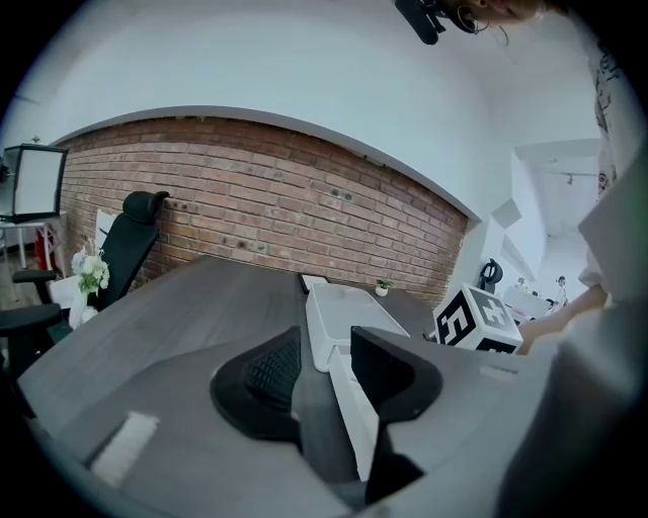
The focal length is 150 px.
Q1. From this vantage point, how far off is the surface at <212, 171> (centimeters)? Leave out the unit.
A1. 56.6

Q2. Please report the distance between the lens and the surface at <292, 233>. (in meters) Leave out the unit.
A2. 0.711

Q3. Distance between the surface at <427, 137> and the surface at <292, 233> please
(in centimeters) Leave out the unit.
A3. 87.7

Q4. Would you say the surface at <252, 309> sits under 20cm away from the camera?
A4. No

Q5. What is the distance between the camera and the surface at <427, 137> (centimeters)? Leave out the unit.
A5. 59.6

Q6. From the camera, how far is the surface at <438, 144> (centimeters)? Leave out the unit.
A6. 61.6

